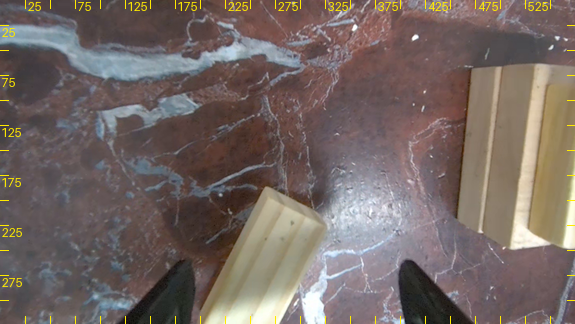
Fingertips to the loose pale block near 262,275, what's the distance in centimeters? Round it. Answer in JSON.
{"result_cm": 2}

